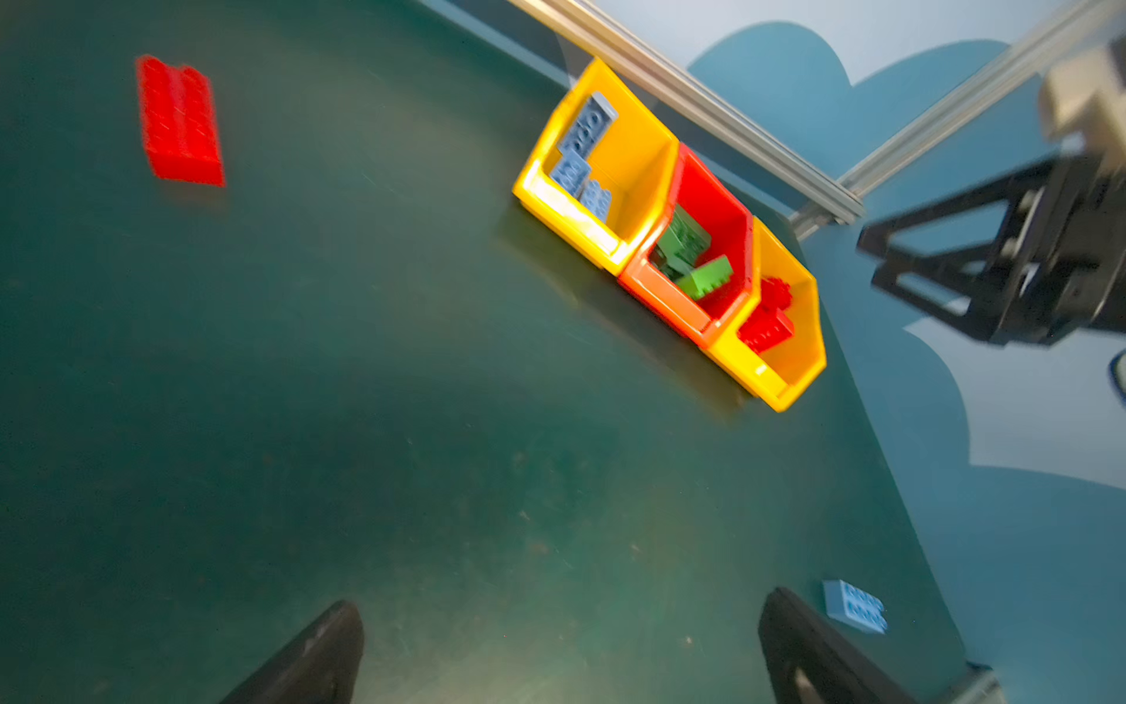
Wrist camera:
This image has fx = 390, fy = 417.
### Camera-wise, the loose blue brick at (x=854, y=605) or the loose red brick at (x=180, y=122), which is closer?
The loose red brick

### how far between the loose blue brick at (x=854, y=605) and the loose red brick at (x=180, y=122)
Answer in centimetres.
65.7 cm

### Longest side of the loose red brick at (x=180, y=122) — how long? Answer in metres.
0.065 m

